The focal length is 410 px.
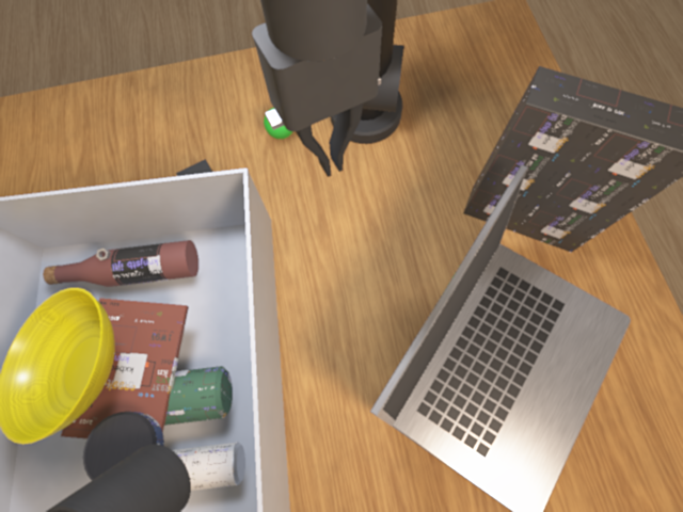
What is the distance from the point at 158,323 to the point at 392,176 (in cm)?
45.0

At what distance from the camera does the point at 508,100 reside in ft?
2.58

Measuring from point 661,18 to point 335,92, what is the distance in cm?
225.0

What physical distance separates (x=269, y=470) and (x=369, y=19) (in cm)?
46.6

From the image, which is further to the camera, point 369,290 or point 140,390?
point 369,290

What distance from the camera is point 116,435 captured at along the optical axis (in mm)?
501

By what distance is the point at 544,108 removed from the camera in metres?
0.44

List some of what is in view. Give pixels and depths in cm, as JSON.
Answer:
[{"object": "bottle", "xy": [130, 266], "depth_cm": 63.8}, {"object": "laptop", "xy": [504, 369], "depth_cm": 61.6}, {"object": "can", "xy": [118, 441], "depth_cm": 49.9}, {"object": "book", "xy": [137, 363], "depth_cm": 56.6}]

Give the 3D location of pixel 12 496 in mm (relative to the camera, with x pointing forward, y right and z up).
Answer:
(592, -469, -343)

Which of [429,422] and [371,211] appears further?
[371,211]

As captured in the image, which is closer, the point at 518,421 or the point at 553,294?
the point at 518,421

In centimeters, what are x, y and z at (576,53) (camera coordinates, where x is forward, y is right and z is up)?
(175.8, 99.7, 85.7)

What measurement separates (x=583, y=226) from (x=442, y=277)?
0.709 ft

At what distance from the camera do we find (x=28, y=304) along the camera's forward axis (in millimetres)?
666

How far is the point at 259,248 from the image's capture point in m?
0.59

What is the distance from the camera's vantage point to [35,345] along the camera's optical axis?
571 millimetres

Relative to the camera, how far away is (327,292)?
0.68 metres

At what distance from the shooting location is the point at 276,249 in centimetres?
70.4
